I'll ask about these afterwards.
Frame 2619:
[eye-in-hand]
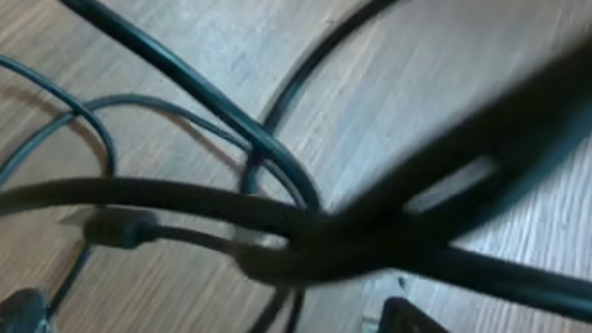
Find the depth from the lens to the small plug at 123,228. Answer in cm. Roughly 21.4 cm
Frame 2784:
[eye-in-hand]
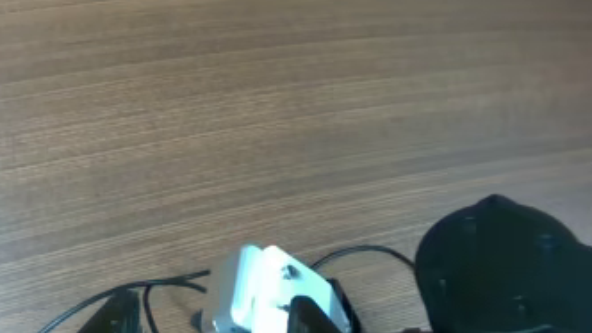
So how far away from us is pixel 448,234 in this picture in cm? Roughly 23.6 cm
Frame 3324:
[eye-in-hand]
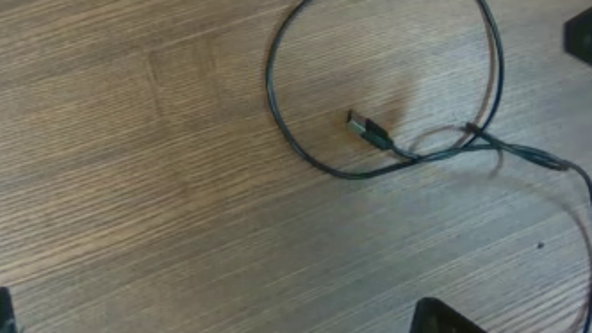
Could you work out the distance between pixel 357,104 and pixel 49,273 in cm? Roughly 20.9 cm
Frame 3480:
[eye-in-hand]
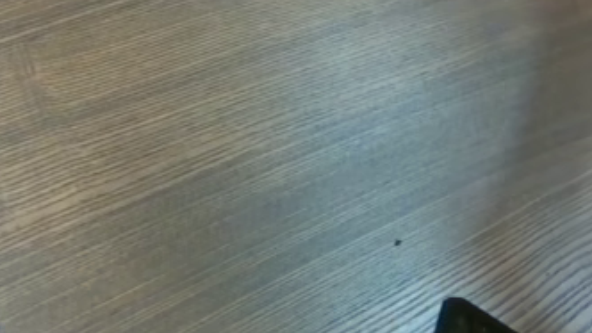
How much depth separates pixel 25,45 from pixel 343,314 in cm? Roughly 10.2 cm
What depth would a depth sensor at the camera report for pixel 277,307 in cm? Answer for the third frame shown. Roughly 34.6 cm
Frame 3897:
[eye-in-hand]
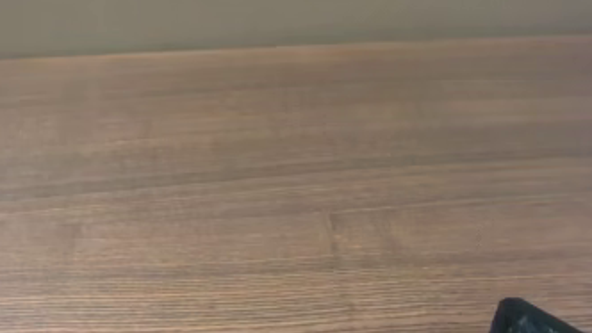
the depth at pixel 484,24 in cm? Roughly 65.2 cm
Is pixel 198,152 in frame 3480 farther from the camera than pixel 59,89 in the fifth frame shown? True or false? False
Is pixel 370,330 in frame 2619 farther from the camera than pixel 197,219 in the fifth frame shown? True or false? False
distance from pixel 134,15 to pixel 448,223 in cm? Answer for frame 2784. Roughly 35.0 cm
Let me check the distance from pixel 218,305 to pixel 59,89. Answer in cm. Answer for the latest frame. Roughly 31.5 cm
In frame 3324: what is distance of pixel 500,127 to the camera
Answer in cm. Roughly 42.1 cm
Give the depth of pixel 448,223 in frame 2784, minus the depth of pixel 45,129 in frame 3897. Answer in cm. -23.2 cm
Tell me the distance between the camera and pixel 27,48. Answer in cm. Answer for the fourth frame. Roughly 28.9 cm
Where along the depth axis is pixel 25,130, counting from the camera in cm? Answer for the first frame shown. Roughly 20.4 cm
